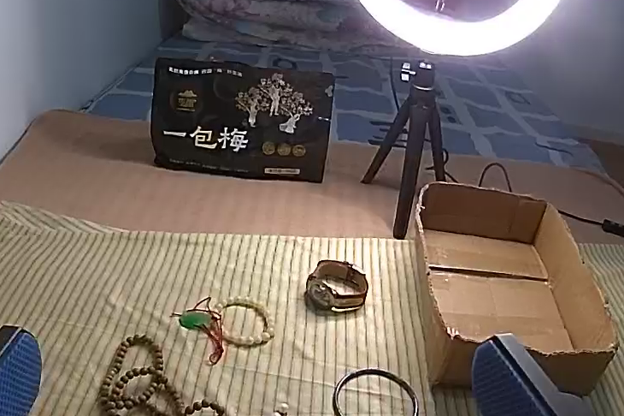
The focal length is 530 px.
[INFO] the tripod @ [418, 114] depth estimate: 58 centimetres
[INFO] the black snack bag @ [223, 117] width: 14 centimetres
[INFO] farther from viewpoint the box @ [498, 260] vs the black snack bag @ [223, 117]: the black snack bag
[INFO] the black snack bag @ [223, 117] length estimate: 23 centimetres
